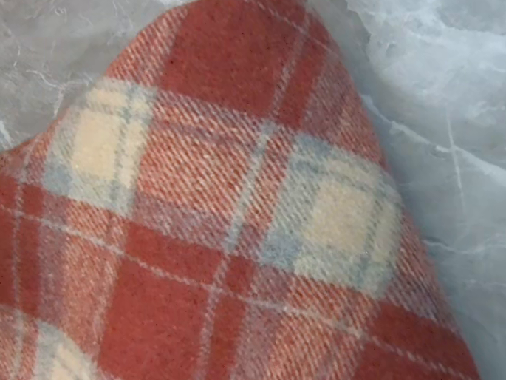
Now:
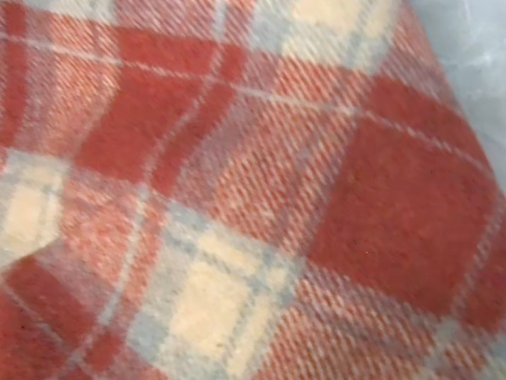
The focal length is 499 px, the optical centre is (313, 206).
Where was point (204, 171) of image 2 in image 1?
[248, 377]
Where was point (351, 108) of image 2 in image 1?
[360, 331]
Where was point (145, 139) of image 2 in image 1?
[186, 335]
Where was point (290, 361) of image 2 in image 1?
out of view
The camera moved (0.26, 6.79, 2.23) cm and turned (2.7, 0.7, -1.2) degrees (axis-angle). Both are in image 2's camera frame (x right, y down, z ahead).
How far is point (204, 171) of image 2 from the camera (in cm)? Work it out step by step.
Match in image 1: (248, 377)
Lens distortion: small, but non-square pixels can throw off triangulation
Estimated depth ≈ 13.7 cm
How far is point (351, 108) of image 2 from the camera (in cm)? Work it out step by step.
Match in image 1: (360, 331)
Lens distortion: small, but non-square pixels can throw off triangulation
Estimated depth ≈ 13.0 cm
